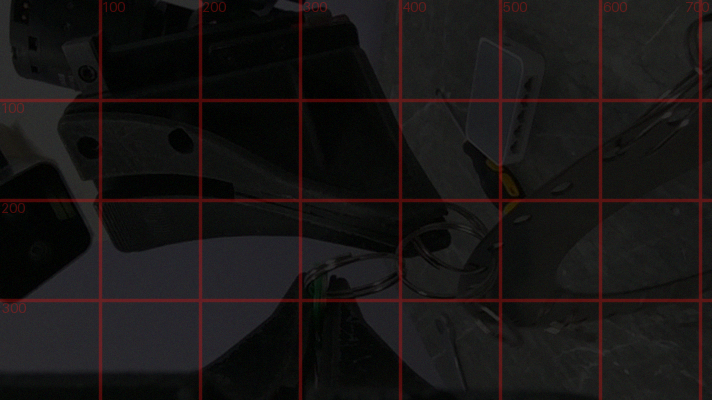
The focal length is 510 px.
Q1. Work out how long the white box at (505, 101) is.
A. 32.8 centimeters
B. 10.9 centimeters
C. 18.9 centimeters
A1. B

